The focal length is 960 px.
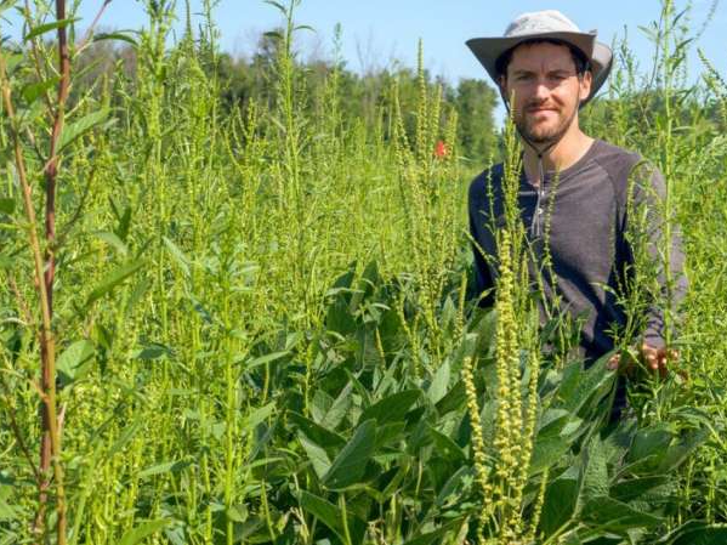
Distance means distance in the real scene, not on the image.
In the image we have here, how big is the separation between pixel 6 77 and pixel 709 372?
1.48 meters

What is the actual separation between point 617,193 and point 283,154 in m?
1.35

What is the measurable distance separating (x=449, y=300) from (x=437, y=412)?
63cm

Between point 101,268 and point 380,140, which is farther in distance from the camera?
point 380,140

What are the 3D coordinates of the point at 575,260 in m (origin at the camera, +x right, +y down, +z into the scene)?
(0.75, -0.04, 3.35)

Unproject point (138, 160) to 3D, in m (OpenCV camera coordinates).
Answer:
(-0.35, -0.18, 1.53)

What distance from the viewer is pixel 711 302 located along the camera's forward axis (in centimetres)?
218

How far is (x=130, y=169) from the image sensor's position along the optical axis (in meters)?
1.82

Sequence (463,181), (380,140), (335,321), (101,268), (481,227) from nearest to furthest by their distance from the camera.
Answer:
1. (101,268)
2. (335,321)
3. (481,227)
4. (380,140)
5. (463,181)

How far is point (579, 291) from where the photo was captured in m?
3.34

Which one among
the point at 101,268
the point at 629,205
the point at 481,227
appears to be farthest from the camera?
the point at 481,227

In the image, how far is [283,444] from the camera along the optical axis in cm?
222

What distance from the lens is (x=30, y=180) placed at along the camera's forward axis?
4.01 ft

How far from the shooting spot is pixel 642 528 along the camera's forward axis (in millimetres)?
1987

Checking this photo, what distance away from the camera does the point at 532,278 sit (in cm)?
340

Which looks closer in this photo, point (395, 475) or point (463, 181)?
point (395, 475)

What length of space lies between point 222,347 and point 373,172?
330cm

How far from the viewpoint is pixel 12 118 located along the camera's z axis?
114 centimetres

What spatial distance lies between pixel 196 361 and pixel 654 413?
122 cm

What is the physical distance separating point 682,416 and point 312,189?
1.18 m

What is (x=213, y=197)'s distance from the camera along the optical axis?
182 centimetres

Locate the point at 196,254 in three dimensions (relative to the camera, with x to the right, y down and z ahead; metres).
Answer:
(-0.28, -0.03, 1.60)

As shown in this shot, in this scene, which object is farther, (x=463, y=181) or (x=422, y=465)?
(x=463, y=181)
